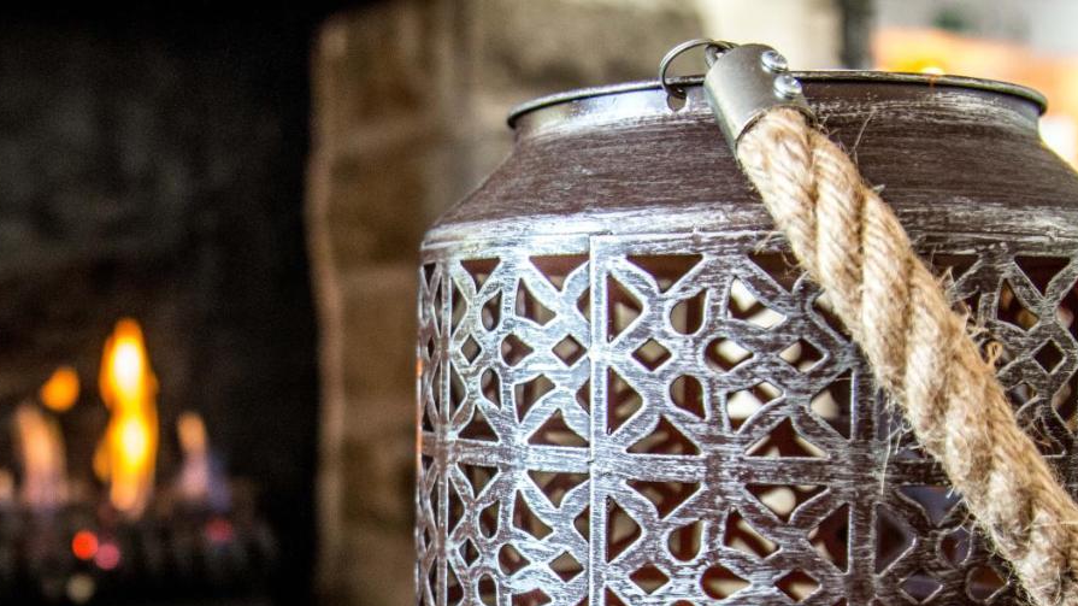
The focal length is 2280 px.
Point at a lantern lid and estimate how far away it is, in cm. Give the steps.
Position in the image: (807, 78)
Opposite edges: (506, 116), (1038, 93)
Size in pixels = sqrt((1038 - 506)**2 + (116 - 93)**2) = 532 px
Physical size ~ 14.9 cm
Distance = focal length * physical size / size in pixels = 2280 * 14.9 / 532 = 63.9 cm
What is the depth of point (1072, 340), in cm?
63.8
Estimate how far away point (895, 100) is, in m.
0.635
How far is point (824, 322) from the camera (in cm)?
61.5
